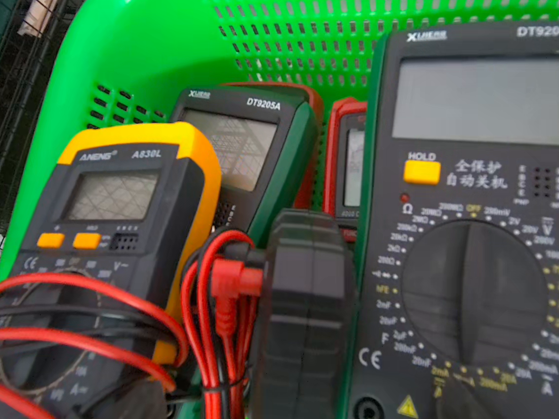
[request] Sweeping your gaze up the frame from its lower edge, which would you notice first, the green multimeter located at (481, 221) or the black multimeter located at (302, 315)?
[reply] the black multimeter
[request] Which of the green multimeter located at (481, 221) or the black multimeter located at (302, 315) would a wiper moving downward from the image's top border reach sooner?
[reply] the green multimeter
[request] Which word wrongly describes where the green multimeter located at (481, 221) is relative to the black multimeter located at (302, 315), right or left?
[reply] left
